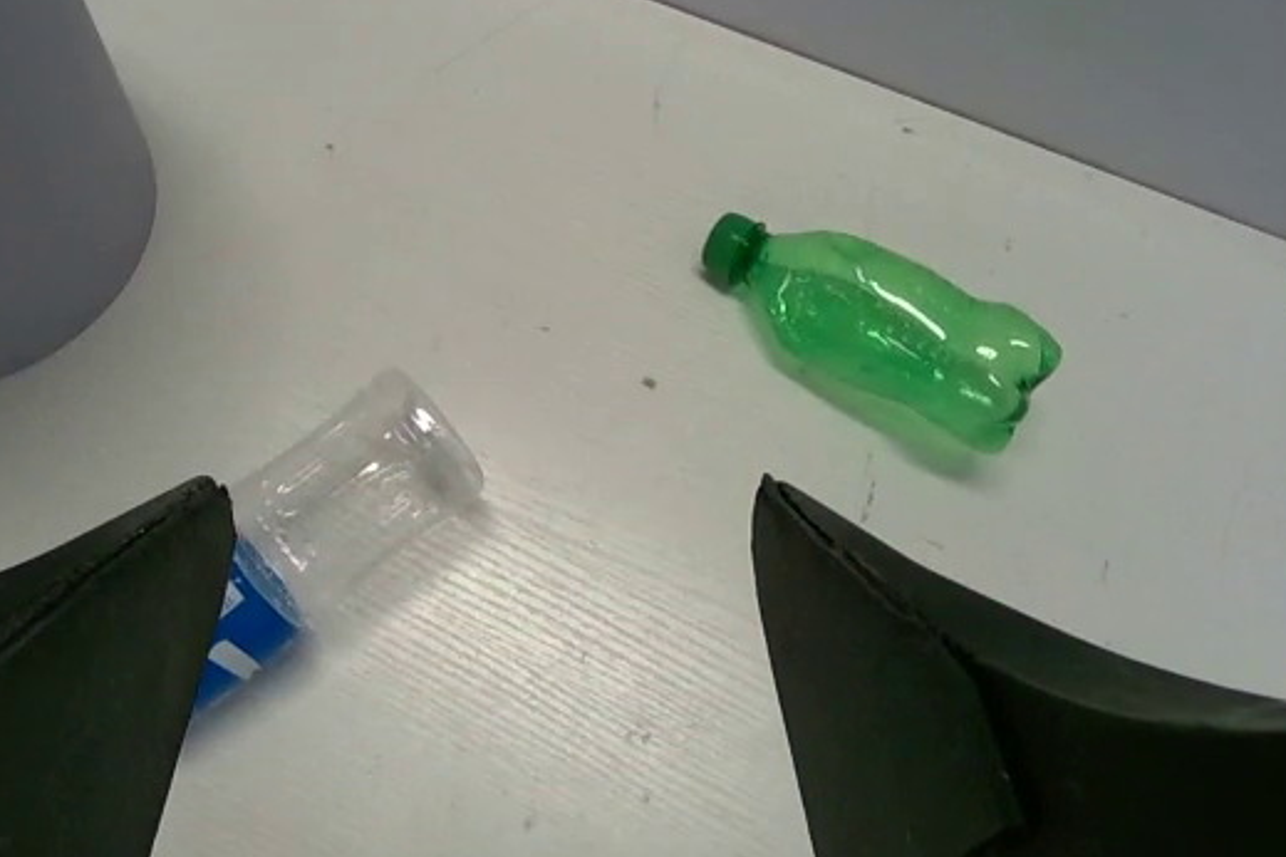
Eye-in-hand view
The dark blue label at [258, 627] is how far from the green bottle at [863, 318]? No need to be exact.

28 cm.

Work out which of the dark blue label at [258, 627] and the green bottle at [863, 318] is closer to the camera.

The dark blue label.

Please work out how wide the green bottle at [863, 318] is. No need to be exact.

6 cm.

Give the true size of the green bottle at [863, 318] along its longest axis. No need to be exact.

15 cm.

